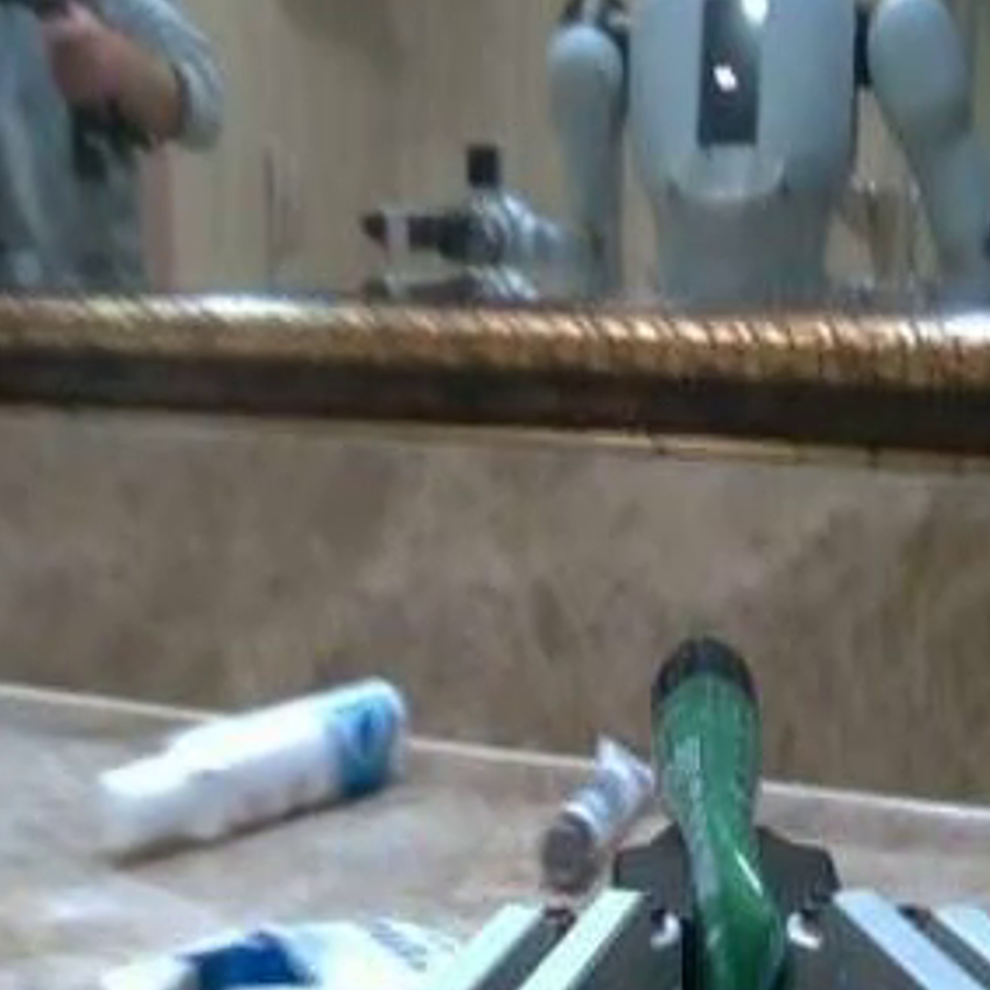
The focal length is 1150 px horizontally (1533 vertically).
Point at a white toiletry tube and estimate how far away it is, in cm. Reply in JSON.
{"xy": [225, 778], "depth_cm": 50.3}
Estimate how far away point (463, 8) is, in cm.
315.3
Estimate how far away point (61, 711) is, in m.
0.648
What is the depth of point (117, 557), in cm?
65.0
